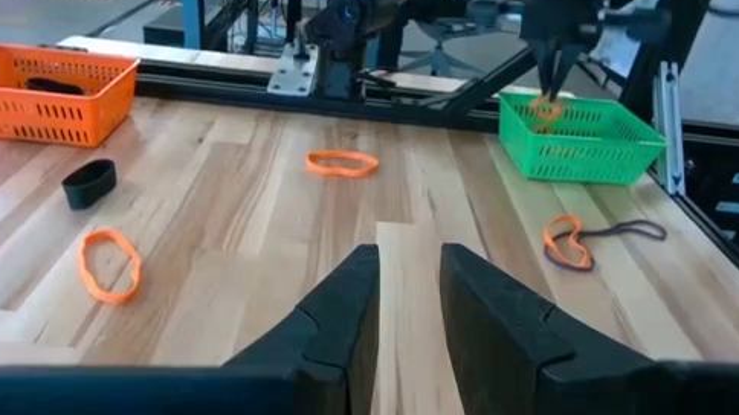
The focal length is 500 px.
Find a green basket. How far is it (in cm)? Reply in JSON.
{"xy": [599, 147], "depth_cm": 49.3}
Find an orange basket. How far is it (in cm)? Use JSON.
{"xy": [46, 115], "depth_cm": 44.2}
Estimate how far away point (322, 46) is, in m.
0.564
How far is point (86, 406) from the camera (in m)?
0.035
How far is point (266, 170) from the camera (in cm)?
47.4
